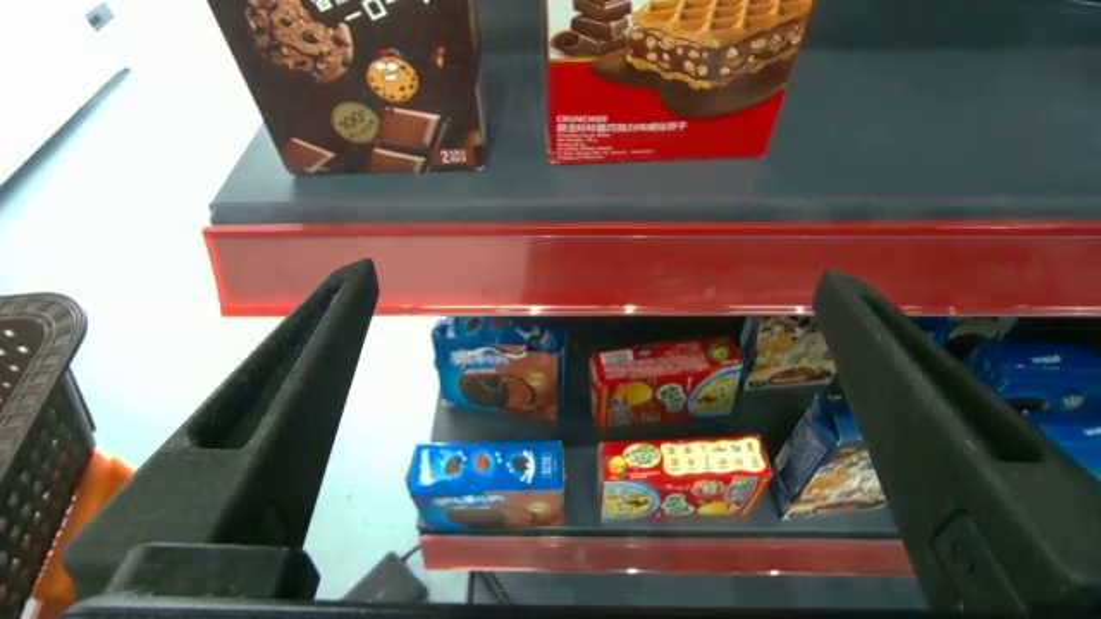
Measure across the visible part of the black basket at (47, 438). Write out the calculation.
Real size ≈ 13.2 cm
Endpoints: (47, 293), (47, 556)
Size in pixels = 556 - 293 = 263 px
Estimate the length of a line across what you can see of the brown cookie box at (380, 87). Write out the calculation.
Real size ≈ 8.8 cm
Endpoints: (248, 87), (479, 87)
Size in pixels = 479 - 248 = 231 px
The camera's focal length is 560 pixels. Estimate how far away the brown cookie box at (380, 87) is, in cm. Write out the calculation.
Depth = focal length * real size / size in pixels = 560 * 8.8 / 231 = 21.3 cm
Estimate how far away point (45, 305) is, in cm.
28.5
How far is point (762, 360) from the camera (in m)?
0.59
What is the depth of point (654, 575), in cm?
55.1
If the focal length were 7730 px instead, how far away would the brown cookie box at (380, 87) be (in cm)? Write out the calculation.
Depth = focal length * real size / size in pixels = 7730 * 8.8 / 231 = 294.5 cm
